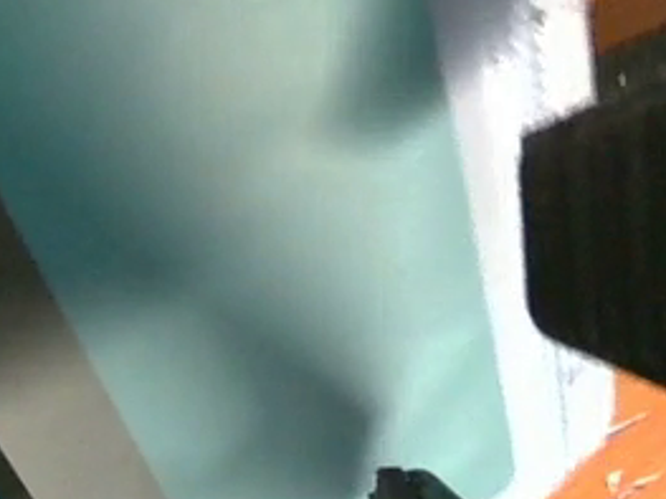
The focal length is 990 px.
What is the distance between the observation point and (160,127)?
7.5 centimetres

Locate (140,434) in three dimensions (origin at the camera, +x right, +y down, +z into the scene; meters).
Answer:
(-0.018, 0.017, 0.091)

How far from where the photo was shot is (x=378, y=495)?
0.328 ft

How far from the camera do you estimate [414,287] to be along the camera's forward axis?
0.333ft

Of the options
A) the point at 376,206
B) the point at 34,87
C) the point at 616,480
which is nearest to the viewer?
the point at 34,87

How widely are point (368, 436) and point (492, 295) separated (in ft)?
0.065

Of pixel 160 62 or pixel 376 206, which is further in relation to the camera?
pixel 376 206

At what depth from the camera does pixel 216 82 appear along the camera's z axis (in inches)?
3.00

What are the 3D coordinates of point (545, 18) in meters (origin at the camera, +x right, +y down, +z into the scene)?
(0.020, -0.022, 0.096)

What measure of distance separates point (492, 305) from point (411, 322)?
1.0 centimetres

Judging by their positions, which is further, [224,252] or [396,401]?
[396,401]

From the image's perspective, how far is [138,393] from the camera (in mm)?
88

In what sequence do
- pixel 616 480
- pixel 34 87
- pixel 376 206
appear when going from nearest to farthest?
pixel 34 87 < pixel 376 206 < pixel 616 480

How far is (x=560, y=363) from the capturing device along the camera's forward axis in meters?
0.122

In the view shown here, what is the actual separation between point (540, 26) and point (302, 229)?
0.030 metres

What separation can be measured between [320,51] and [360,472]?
5.1cm

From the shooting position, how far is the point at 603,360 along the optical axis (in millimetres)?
73

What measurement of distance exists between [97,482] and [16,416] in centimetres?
1.3

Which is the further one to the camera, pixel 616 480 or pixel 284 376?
pixel 616 480

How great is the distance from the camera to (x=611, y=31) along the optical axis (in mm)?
117

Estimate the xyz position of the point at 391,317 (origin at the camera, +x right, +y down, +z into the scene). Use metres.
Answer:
(0.005, 0.007, 0.102)

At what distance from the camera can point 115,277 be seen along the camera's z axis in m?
0.080

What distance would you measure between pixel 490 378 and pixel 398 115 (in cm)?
3.8
